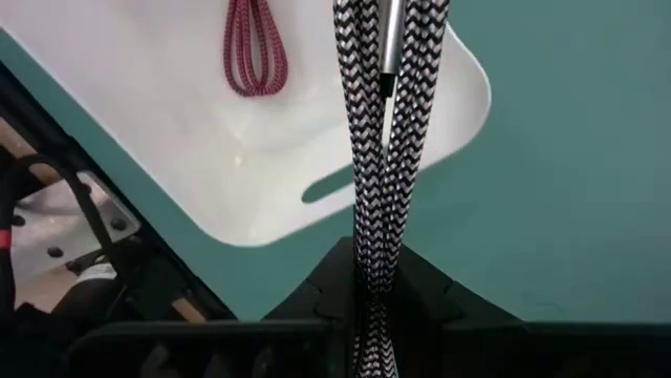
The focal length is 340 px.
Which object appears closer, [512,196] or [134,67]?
[134,67]

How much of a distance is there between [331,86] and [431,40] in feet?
0.471

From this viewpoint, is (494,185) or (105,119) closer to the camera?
(105,119)

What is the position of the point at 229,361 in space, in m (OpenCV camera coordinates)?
(-0.012, 0.018, 0.035)

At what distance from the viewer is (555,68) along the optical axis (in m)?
0.207

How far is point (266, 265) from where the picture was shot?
0.280 m

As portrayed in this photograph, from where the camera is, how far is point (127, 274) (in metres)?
0.218

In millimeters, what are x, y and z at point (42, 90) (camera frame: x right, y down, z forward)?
(-171, -59, 194)

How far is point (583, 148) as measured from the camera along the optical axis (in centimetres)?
23.8

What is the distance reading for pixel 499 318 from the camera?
0.192 feet

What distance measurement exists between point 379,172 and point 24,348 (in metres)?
0.179

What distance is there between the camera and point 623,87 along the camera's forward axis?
0.216 m

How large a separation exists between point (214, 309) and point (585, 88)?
321 millimetres

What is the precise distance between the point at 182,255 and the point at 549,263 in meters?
0.310

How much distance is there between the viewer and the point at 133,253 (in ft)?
0.760

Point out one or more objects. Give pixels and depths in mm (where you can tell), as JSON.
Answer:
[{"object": "white tray", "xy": [189, 158]}, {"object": "silver plug", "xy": [390, 42], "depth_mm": 70}]

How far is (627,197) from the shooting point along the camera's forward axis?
0.863 ft

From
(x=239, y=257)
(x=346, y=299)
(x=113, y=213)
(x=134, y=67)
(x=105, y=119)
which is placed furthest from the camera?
(x=239, y=257)
